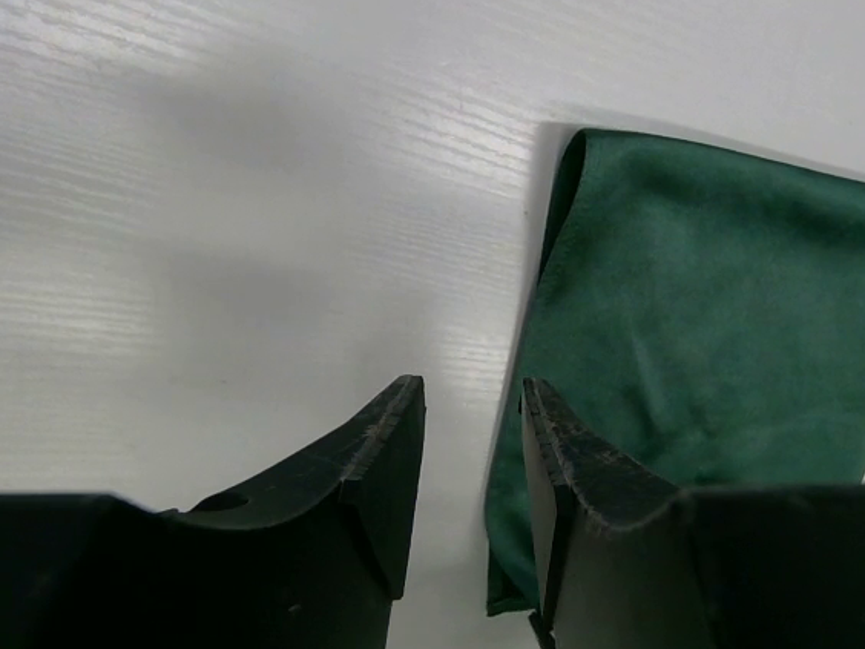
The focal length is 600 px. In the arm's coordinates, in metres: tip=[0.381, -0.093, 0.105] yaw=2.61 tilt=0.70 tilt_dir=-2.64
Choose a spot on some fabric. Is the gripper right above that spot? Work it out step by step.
Fabric: pixel (727, 303)
Spot straight below the gripper: (383, 297)
Offset right in the picture ≈ 0.173 m
Offset up in the picture ≈ -0.022 m
Picture right, in the arm's axes = (cos(yaw), sin(yaw)) = (cos(2.61), sin(2.61)) = (-0.862, 0.507)
Picture up, in the arm's axes = (-sin(yaw), cos(yaw)) = (-0.507, -0.862)
Move = offset right · picture right + offset up · picture up = 0.173 · (-0.862, 0.507) + (-0.022) · (-0.507, -0.862) = (-0.138, 0.107) m
New position = tip + move = (0.381, -0.093) + (-0.138, 0.107) = (0.243, 0.014) m
Distance to move = √((-0.138)² + 0.107²) = 0.175 m
Lined up (within 0.02 m)? 0.175 ≥ 0.02, so no
